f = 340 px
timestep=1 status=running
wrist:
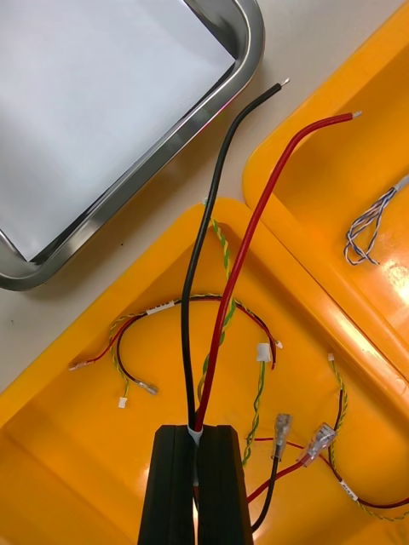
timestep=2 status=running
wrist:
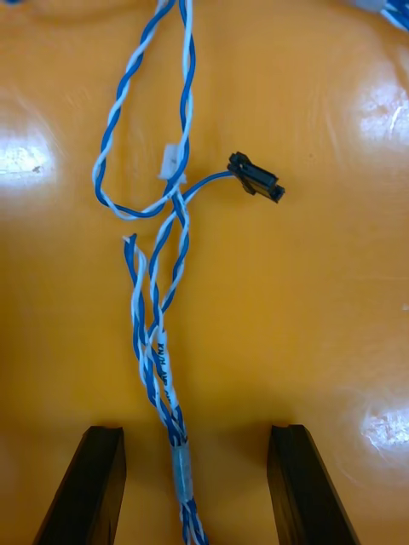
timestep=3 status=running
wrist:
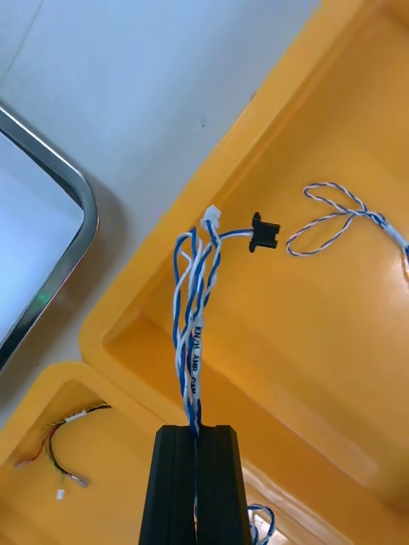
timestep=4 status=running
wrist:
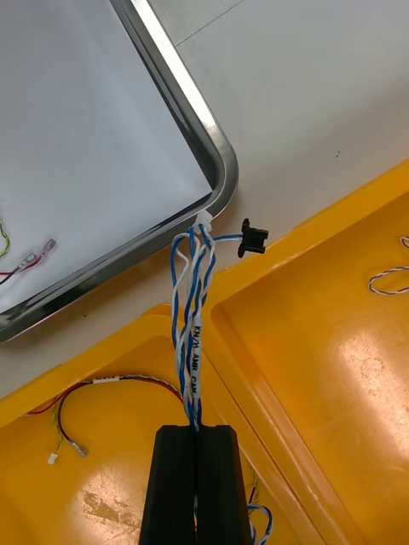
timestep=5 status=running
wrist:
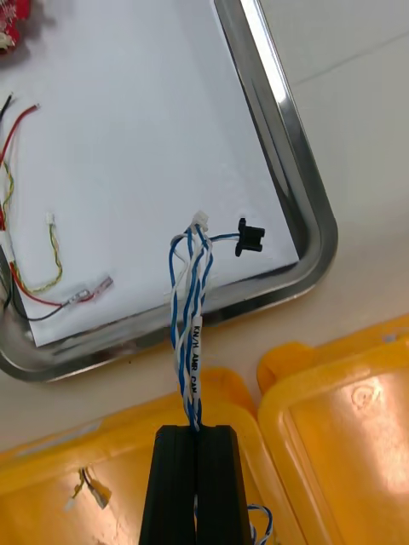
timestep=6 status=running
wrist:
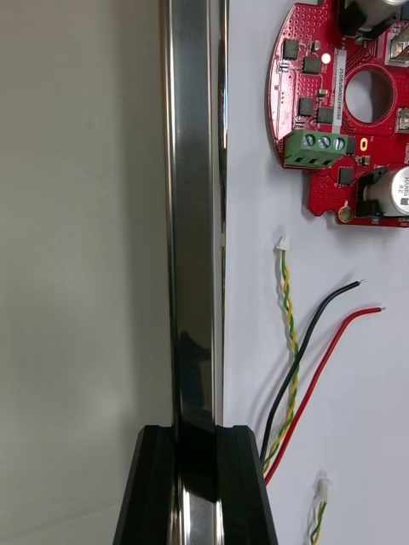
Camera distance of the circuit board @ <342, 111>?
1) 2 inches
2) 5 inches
2
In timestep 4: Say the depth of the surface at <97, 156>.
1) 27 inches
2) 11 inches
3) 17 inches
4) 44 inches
2
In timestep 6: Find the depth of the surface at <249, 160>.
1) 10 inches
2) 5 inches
2
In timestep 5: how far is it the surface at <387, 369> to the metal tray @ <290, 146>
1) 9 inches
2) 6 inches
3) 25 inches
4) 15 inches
2
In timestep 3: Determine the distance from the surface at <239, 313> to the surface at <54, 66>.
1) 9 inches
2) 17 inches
1
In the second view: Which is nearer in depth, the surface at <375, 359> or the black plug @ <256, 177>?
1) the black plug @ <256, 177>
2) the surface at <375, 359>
1
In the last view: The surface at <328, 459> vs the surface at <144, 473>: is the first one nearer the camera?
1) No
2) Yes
1
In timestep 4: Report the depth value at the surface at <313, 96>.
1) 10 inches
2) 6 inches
1
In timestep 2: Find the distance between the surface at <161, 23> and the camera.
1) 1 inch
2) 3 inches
2
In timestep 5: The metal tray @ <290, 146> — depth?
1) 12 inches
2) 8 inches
2
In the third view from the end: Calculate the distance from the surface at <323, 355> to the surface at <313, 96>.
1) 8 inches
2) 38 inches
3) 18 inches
1
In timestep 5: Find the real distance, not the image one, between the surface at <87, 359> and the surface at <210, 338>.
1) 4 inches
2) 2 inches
1
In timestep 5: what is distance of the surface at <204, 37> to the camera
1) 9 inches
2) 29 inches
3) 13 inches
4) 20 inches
1
